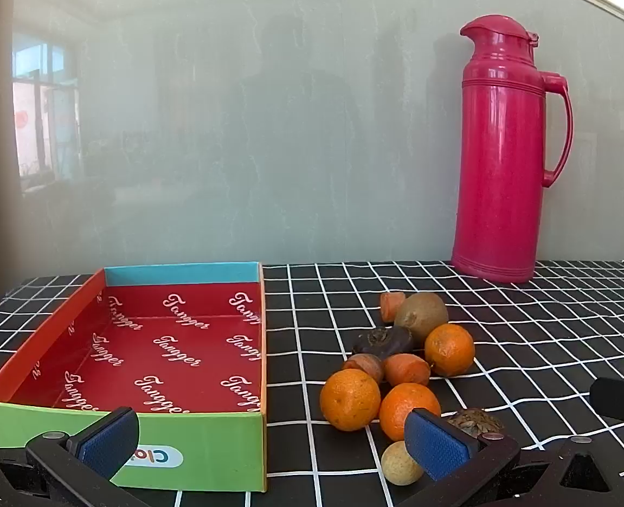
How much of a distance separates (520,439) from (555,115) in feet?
1.992

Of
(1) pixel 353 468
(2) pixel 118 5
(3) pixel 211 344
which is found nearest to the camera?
(1) pixel 353 468

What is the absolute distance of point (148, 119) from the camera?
54.3 centimetres

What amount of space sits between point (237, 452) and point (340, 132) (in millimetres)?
494

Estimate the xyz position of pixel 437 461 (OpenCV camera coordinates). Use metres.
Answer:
(0.039, 0.060, 0.105)

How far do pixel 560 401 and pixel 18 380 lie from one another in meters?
0.407

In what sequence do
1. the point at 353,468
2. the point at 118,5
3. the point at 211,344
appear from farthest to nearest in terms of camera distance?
the point at 118,5, the point at 211,344, the point at 353,468

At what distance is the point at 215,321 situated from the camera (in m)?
0.392

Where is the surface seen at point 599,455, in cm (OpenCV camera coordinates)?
(7.1, 4.4, 7.0)

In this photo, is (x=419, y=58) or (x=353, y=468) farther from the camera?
(x=419, y=58)

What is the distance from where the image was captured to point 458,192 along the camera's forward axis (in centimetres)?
58.0

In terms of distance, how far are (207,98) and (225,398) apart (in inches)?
17.26

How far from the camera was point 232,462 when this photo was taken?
182 mm

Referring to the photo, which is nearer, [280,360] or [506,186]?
[280,360]

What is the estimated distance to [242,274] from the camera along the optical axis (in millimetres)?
398

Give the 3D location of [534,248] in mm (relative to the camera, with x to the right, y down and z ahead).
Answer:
(336, -19, 546)

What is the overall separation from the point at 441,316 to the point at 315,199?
12.43 inches

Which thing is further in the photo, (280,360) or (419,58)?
(419,58)

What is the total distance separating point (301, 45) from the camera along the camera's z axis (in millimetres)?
541

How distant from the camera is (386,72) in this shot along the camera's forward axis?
1.848 feet

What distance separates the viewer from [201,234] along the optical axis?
0.596m

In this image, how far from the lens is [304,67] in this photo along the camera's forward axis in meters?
0.551

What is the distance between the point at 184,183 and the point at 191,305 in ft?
0.795
